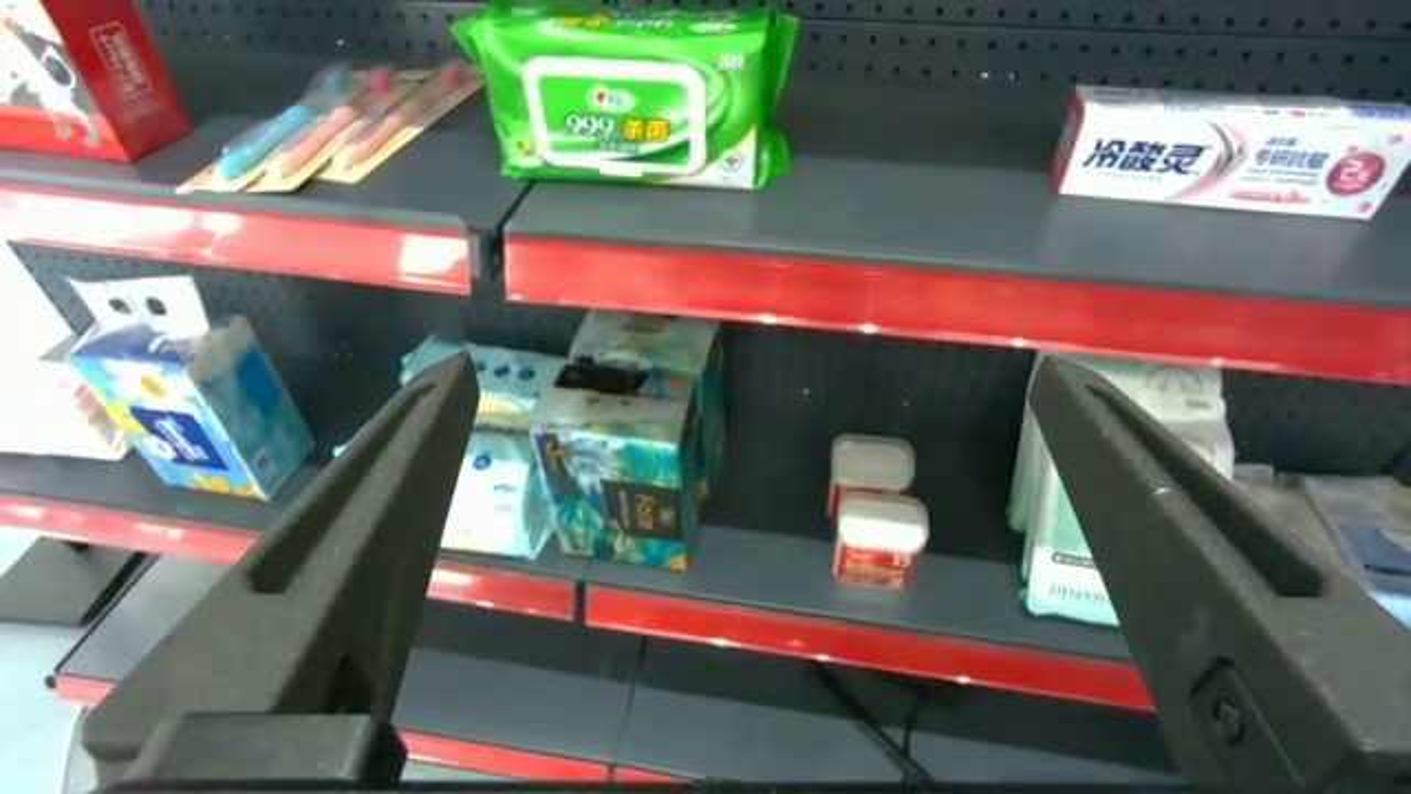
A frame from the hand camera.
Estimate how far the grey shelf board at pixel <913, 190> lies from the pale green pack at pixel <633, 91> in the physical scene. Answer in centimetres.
19.4 centimetres
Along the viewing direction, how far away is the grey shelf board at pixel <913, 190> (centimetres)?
48.2 centimetres
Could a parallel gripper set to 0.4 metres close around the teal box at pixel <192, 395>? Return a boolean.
true
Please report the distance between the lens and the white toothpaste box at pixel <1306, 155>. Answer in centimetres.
42.4 centimetres
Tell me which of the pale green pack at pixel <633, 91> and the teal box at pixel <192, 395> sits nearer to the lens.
the pale green pack
